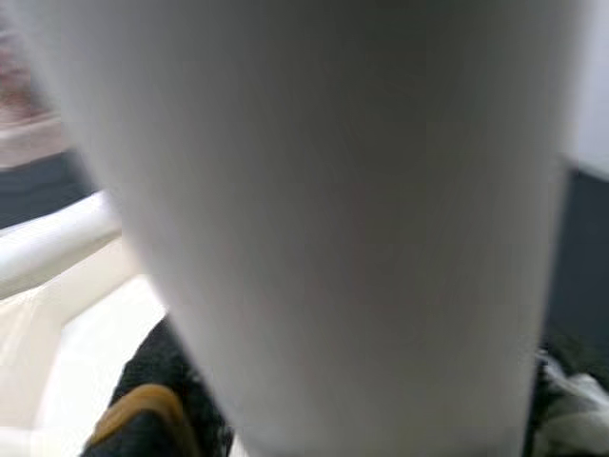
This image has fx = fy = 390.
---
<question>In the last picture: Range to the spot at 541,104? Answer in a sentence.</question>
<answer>Along the camera's viewing axis, the spot at 541,104 is 4.8 cm out.</answer>
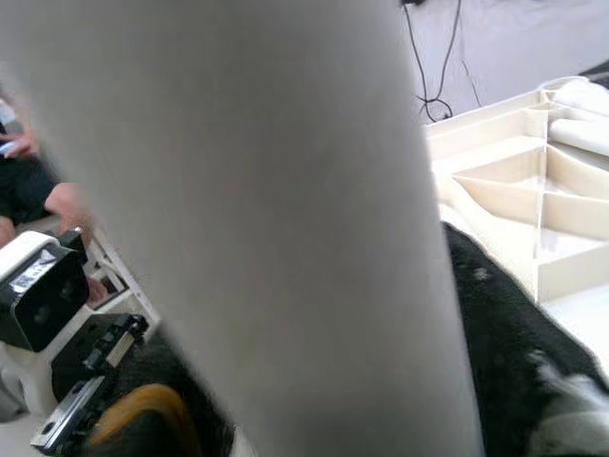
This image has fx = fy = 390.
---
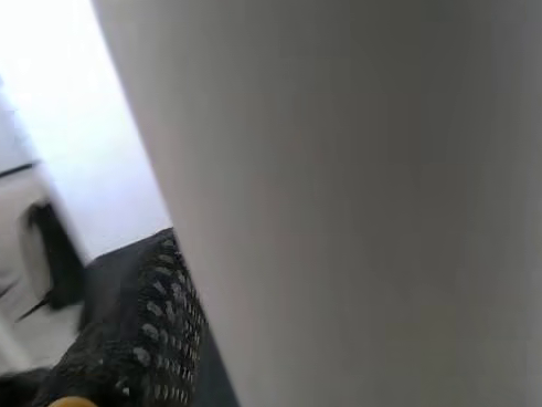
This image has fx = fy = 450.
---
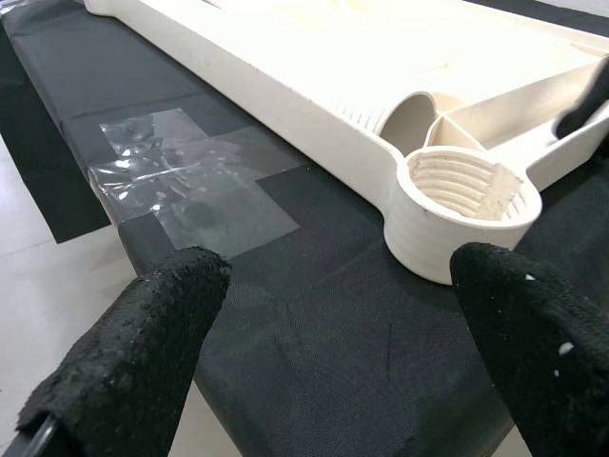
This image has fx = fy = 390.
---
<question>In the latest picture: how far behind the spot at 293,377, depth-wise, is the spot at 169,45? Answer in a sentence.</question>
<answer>Taking the spot at 293,377 as the reference, the spot at 169,45 is farther away by 22.6 cm.</answer>
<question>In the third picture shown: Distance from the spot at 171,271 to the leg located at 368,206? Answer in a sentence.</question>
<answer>The distance of the leg located at 368,206 from the spot at 171,271 is about 3.7 cm.</answer>
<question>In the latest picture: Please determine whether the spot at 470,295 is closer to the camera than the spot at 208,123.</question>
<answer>yes</answer>
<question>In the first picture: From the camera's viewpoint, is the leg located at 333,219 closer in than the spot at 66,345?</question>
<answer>yes</answer>
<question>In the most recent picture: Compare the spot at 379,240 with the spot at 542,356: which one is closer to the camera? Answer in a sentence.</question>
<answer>Of the spot at 379,240 and the spot at 542,356, the shallower in depth is the spot at 542,356.</answer>
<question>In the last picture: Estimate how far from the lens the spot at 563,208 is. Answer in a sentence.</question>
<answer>The range from the camera to the spot at 563,208 is 24.6 cm.</answer>
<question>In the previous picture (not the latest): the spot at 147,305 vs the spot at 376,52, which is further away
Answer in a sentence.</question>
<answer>Of the spot at 147,305 and the spot at 376,52, the one sitting further away is the spot at 147,305.</answer>
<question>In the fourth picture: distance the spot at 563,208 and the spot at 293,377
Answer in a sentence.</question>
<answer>The vector from the spot at 563,208 to the spot at 293,377 has a length of 20.5 cm.</answer>
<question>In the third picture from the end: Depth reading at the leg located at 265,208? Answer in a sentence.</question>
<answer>The leg located at 265,208 sits 4.8 cm from the camera.</answer>
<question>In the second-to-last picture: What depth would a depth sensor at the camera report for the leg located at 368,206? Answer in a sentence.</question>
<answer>The depth of the leg located at 368,206 is 5.1 cm.</answer>
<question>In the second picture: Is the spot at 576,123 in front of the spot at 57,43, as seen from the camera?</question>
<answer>no</answer>
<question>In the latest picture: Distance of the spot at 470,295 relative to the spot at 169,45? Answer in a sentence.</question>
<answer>The 3D distance between the spot at 169,45 and the spot at 470,295 comes to 39.6 cm.</answer>
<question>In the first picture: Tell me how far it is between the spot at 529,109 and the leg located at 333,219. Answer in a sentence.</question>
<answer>The real-world distance between the spot at 529,109 and the leg located at 333,219 is approximately 2.7 cm.</answer>
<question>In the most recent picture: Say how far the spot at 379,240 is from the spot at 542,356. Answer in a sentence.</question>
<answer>The 3D distance between the spot at 379,240 and the spot at 542,356 comes to 15.5 cm.</answer>
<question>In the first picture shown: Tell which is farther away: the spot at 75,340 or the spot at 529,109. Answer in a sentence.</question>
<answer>When the spot at 75,340 and the spot at 529,109 are compared by camera distance, the farther is the spot at 75,340.</answer>
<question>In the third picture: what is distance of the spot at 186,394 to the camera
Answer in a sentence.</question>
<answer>The spot at 186,394 sits 6.8 cm from the camera.</answer>
